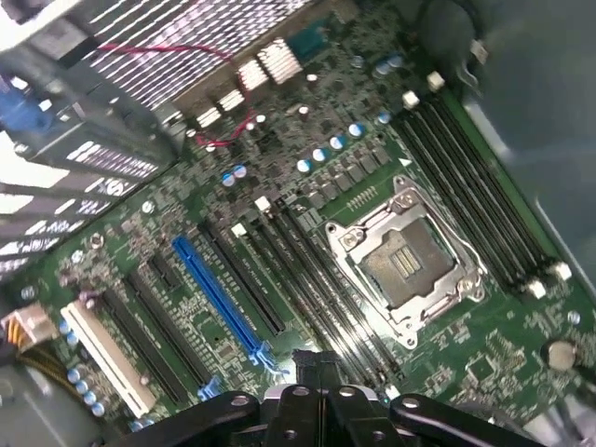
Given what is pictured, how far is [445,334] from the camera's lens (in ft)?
0.823

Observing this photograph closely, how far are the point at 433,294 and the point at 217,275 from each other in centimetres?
14.6

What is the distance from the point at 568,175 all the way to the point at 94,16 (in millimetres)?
235

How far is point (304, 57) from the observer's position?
24.2 cm

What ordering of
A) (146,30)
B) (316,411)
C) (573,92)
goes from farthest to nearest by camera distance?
1. (573,92)
2. (146,30)
3. (316,411)

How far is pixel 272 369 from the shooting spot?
9.40 inches

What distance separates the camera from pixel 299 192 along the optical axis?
247 millimetres

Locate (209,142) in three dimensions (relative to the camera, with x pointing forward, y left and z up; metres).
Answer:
(0.245, 0.058, 0.057)

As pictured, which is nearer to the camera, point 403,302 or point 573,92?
point 573,92

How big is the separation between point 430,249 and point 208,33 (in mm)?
185

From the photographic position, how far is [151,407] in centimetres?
24.0

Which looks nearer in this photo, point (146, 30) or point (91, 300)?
point (146, 30)

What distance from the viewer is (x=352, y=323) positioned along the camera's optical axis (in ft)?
0.815

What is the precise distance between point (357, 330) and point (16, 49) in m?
0.224

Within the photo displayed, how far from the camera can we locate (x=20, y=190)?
154mm

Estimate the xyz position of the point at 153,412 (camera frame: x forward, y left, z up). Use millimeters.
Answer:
(249, 99, -126)

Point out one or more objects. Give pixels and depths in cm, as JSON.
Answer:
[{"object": "open processor socket", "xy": [408, 264], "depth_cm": 24.7}]

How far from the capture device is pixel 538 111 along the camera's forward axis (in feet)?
0.638
